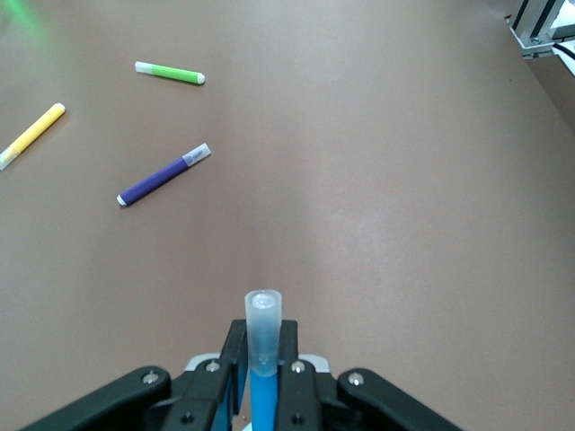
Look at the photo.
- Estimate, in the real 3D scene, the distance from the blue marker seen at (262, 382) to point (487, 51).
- 53.1 cm.
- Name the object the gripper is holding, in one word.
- Marker
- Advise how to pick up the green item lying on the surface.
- Grip it gently around the middle.
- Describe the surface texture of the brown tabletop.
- Smooth and plain
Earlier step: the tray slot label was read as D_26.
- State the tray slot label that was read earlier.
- The tray slot label was read as D_26.
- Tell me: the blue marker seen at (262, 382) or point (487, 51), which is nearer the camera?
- The blue marker seen at (262, 382).
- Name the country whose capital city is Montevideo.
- Uruguay
